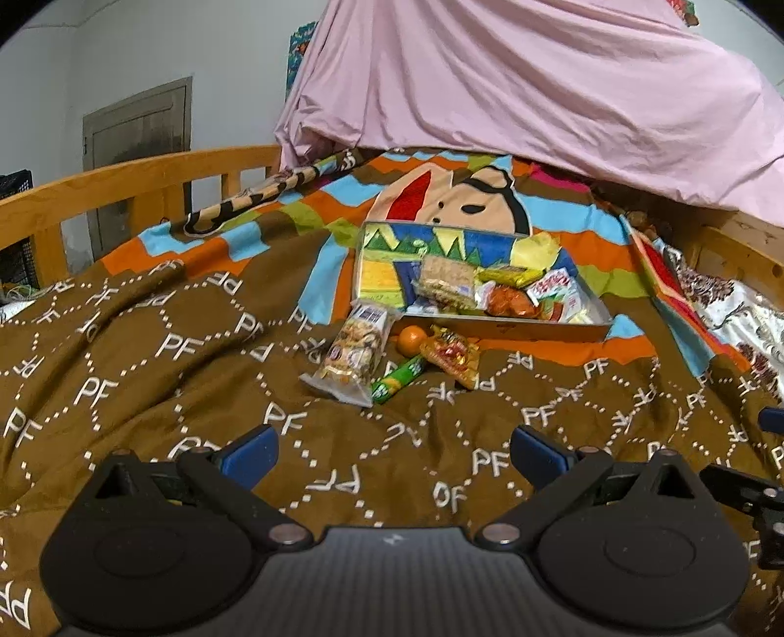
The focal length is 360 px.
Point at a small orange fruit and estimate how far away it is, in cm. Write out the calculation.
Position in the image: (411, 341)
Endpoints: (401, 355), (419, 326)
Size in pixels = sqrt((419 - 401)**2 + (355 - 326)**2) = 34 px
Actual size ~ 3.5 cm
Depth = focal length * actual size / size in pixels = 360 * 3.5 / 34 = 37.1 cm
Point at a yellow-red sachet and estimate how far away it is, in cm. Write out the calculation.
Position in the image: (453, 355)
Endpoints: (426, 339), (478, 370)
Size in pixels = sqrt((478 - 426)**2 + (370 - 339)**2) = 61 px
Actual size ~ 6.4 cm
Depth = focal length * actual size / size in pixels = 360 * 6.4 / 61 = 37.8 cm
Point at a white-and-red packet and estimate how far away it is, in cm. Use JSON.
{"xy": [556, 289], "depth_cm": 48.4}
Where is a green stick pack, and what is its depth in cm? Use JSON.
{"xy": [398, 379], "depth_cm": 32.2}
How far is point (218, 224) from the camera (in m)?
0.517
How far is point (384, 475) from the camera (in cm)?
22.1
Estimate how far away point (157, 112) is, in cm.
113.6
